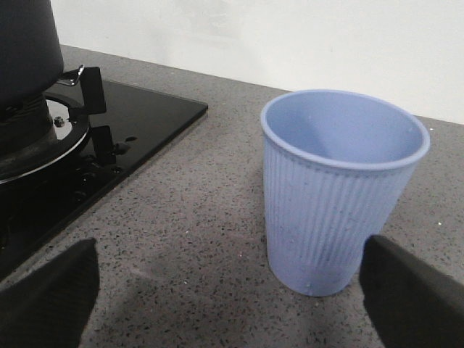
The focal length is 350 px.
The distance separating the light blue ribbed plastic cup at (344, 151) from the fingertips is 0.133 m.
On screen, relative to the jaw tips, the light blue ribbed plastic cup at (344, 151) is higher.
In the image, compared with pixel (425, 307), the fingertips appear higher.
